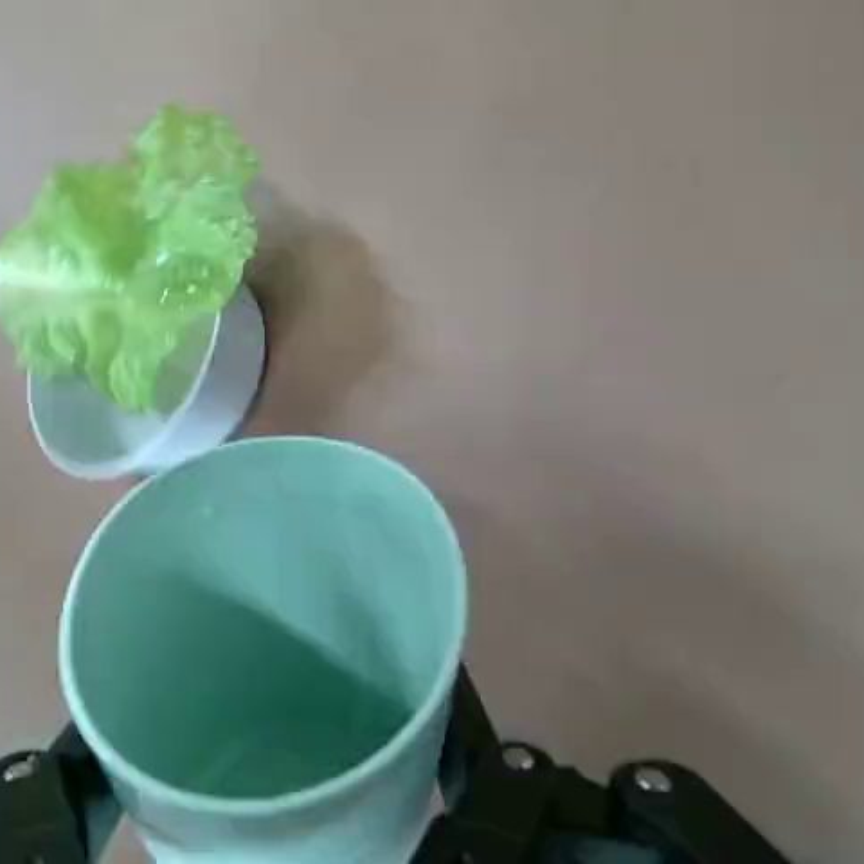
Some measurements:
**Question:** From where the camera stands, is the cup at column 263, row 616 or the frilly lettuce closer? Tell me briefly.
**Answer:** The cup, it seems.

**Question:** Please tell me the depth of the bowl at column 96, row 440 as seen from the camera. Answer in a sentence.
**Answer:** The depth is 313 millimetres.

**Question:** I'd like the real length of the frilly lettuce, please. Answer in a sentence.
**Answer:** That's around 144 millimetres.

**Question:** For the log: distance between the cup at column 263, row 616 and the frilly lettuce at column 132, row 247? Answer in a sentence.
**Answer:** That's roughly 196 millimetres.

